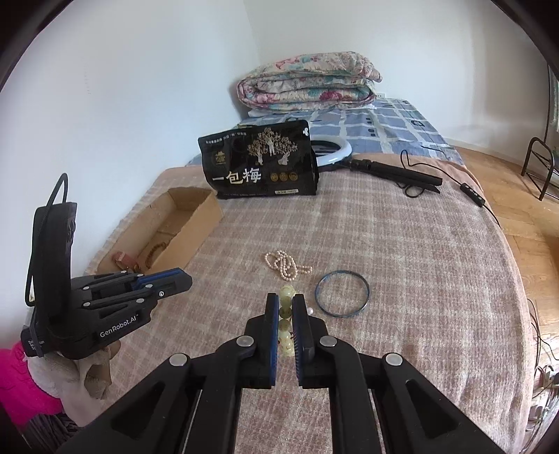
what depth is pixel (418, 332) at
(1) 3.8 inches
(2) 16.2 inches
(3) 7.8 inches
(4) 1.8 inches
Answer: 3
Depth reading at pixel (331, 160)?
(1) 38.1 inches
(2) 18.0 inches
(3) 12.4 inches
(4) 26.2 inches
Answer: 2
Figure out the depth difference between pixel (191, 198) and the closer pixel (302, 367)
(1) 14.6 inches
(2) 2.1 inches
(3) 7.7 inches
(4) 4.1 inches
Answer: 1
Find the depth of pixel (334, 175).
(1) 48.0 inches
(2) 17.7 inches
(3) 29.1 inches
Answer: 2
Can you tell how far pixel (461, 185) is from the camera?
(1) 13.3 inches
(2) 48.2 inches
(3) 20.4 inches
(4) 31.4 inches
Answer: 1
